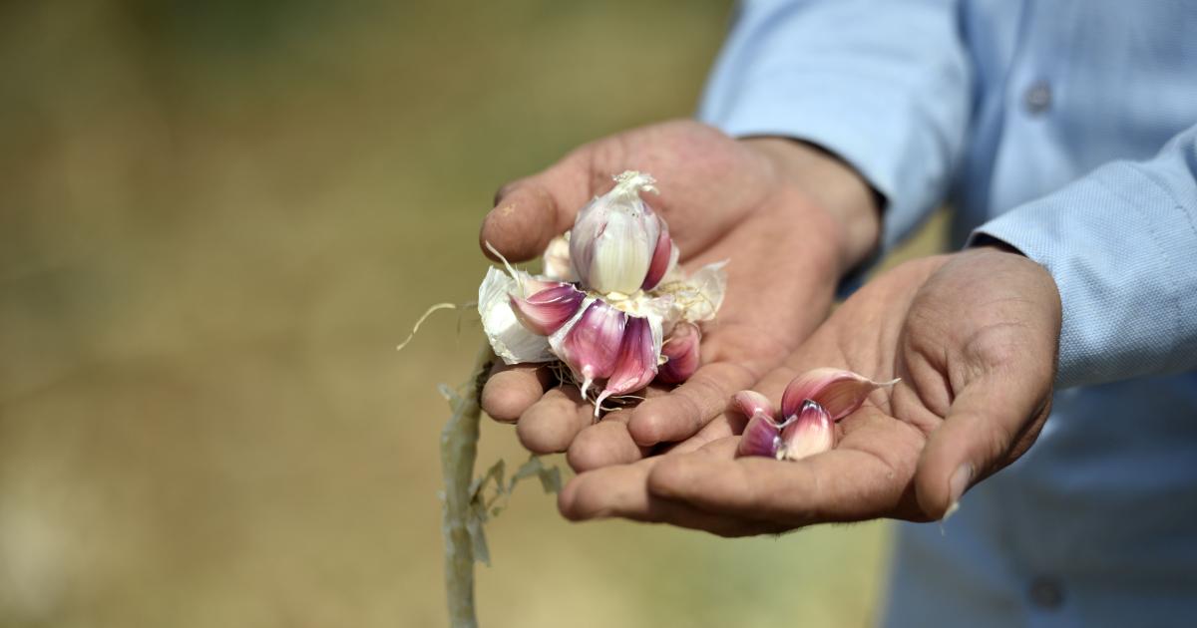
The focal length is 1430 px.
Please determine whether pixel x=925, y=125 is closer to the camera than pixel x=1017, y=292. no
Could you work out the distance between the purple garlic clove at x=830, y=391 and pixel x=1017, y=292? 2.5 inches
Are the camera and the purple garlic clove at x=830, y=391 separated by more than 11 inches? yes
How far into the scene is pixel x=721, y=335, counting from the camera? 20.0 inches
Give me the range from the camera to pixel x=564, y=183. 20.0 inches
